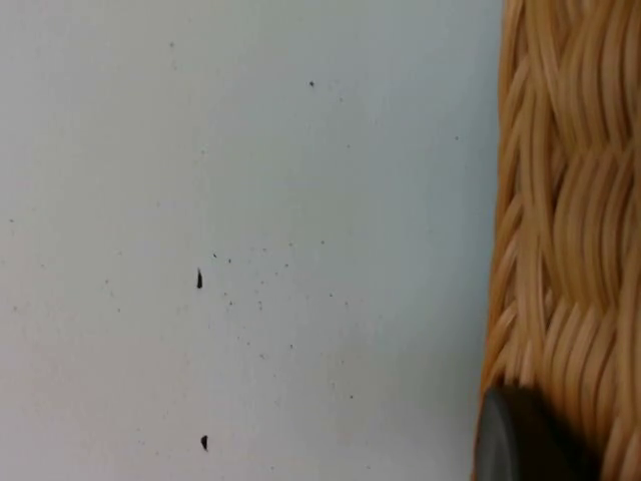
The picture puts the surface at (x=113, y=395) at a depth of 19 centimetres.
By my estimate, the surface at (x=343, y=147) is 21 centimetres from the camera.
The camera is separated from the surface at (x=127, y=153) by 18 centimetres.
